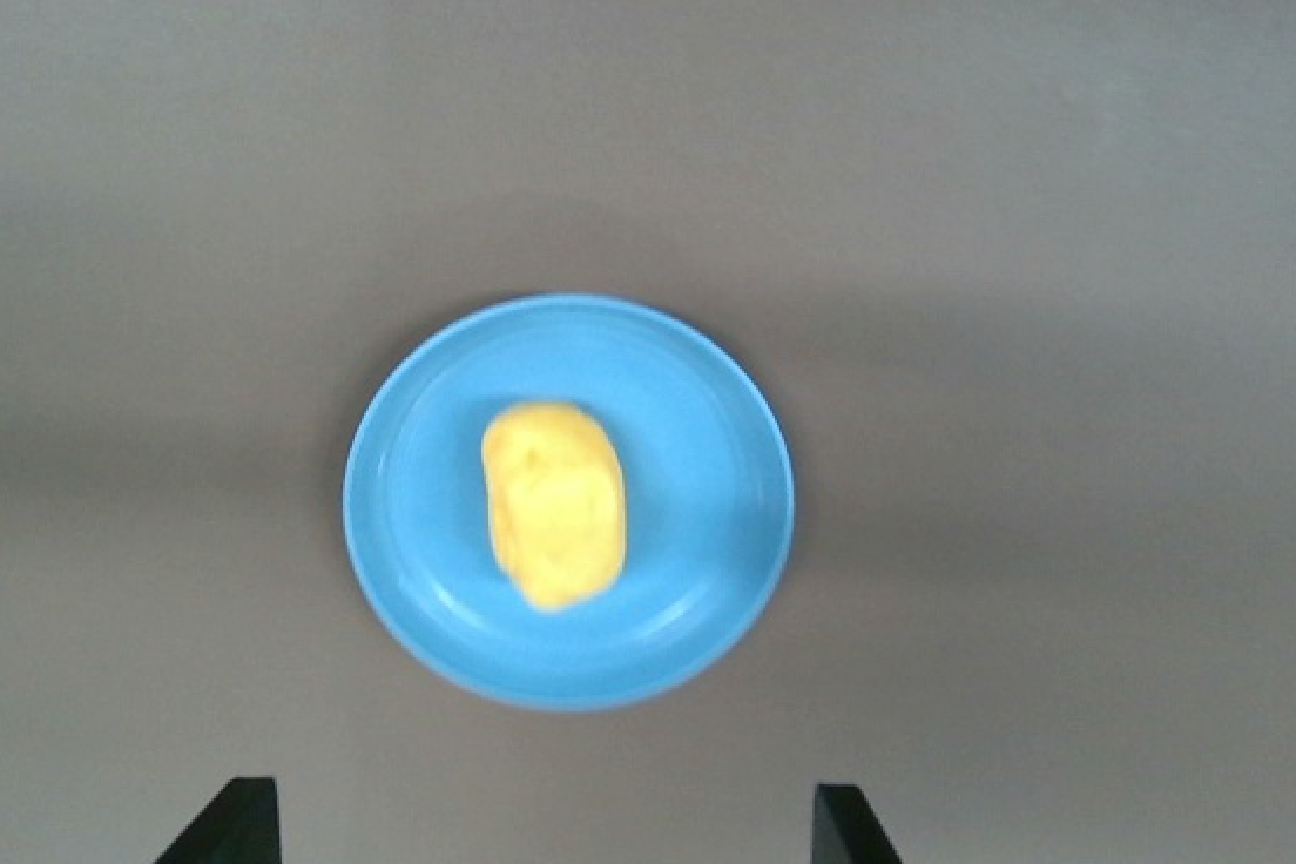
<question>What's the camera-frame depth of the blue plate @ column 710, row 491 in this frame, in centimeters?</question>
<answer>41.4 cm</answer>
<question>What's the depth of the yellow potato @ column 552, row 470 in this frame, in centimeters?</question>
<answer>36.9 cm</answer>
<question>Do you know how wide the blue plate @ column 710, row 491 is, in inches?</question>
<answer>7.6 in</answer>
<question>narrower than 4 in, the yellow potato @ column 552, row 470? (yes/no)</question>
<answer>yes</answer>
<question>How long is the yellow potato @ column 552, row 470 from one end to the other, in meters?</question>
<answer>0.085 m</answer>
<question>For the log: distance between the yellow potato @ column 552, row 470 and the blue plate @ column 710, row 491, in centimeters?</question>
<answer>8.2 cm</answer>
